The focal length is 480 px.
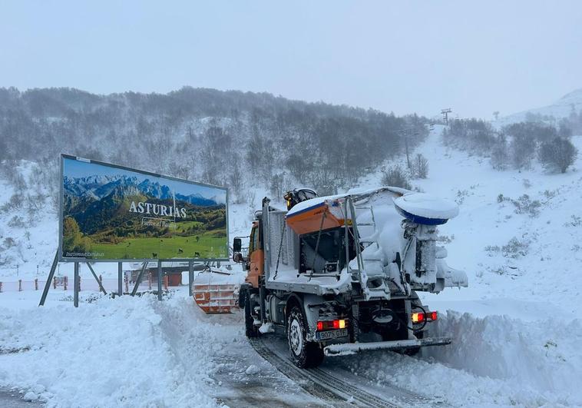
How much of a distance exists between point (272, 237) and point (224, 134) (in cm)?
7047

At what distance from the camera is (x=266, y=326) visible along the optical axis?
33.6ft

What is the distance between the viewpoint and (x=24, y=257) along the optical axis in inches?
1751

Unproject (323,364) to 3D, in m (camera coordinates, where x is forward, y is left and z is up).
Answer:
(8.27, -0.56, -2.75)

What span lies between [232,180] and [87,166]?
1973 inches

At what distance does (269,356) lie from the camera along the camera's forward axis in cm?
923

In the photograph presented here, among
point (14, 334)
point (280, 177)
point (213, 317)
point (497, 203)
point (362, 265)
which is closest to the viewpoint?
point (362, 265)

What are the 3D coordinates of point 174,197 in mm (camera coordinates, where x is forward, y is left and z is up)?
(18688, 4504, 268)

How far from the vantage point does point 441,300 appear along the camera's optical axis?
14.7 meters

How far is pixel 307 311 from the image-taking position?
7633 millimetres

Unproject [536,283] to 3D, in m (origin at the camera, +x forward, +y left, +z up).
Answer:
(17.91, -9.10, -2.96)

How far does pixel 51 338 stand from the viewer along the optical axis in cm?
1008

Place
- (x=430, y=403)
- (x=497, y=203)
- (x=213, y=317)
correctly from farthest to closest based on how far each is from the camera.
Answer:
(x=497, y=203) → (x=213, y=317) → (x=430, y=403)

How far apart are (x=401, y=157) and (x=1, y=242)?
167 ft

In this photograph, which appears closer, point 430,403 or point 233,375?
point 430,403

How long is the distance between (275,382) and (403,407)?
7.29ft

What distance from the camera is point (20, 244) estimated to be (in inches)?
1818

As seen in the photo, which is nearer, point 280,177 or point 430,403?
point 430,403

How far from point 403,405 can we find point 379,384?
1033 mm

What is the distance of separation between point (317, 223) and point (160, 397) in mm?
3731

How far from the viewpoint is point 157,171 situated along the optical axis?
73125 millimetres

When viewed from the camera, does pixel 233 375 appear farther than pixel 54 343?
No

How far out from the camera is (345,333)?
7.39 metres
